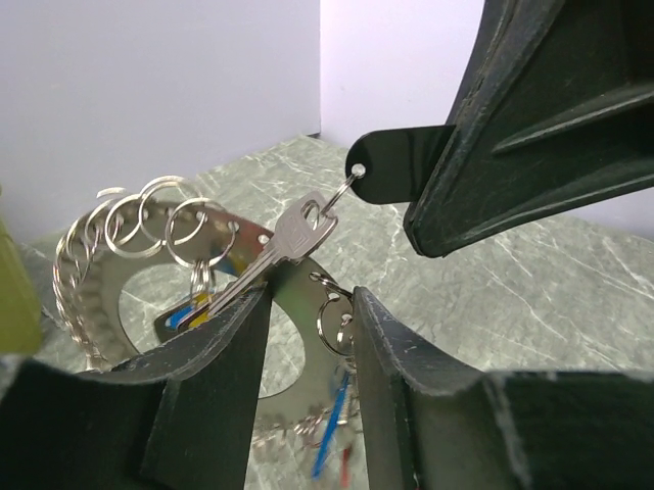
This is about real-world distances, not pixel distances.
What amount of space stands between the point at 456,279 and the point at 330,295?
369 mm

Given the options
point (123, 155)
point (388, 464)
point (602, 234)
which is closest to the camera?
point (388, 464)

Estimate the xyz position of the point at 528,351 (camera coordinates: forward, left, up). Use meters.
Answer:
(0.393, -0.201, -0.103)

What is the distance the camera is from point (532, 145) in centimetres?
11.4

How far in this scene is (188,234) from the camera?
0.160m

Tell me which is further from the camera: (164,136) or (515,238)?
(164,136)

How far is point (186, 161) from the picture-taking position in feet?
2.327

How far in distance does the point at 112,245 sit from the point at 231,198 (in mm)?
505

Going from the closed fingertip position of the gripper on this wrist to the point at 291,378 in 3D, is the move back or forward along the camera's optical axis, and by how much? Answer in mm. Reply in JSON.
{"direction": "forward", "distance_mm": 220}

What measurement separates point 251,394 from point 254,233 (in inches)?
2.53

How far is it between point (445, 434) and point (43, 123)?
639 mm

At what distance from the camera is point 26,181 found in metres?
0.530

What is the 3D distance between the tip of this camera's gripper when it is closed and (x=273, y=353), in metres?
0.262

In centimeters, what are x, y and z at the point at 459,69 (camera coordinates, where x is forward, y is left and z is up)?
(67.2, -22.6, 30.1)

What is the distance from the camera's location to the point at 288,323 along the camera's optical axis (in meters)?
0.427

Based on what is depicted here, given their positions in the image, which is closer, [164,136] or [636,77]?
[636,77]

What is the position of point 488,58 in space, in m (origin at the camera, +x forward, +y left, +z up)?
(0.118, -0.049, 0.056)

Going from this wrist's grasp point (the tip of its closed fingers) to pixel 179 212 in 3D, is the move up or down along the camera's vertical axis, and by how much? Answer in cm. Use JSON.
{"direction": "up", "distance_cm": 3.2}

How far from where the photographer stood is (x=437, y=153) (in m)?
0.124

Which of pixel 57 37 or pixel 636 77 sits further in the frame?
pixel 57 37

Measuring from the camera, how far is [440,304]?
44.9 centimetres

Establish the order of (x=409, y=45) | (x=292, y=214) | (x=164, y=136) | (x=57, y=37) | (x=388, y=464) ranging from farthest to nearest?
(x=409, y=45) → (x=164, y=136) → (x=57, y=37) → (x=292, y=214) → (x=388, y=464)

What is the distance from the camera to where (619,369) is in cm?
37.6

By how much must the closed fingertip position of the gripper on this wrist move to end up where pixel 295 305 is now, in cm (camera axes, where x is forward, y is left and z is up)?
(0.8, 0.6, -0.5)

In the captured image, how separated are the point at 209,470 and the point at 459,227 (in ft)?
0.302

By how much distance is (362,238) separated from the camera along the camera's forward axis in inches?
22.00

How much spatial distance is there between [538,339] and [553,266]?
141 millimetres
